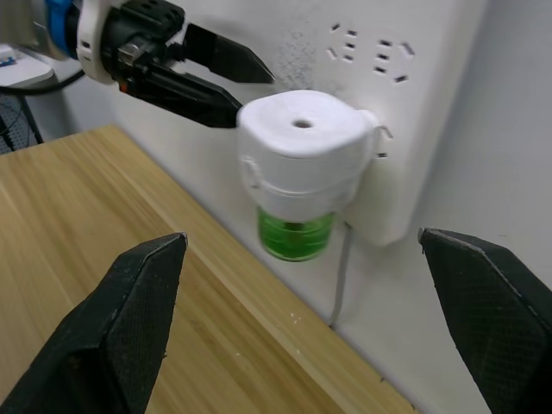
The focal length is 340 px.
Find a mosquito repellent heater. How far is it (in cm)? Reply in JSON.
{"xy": [304, 144], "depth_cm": 14.7}
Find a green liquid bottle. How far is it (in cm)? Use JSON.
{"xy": [297, 232], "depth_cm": 18.3}
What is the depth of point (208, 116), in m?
0.213
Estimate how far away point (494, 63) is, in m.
0.163
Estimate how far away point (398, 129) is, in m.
0.181
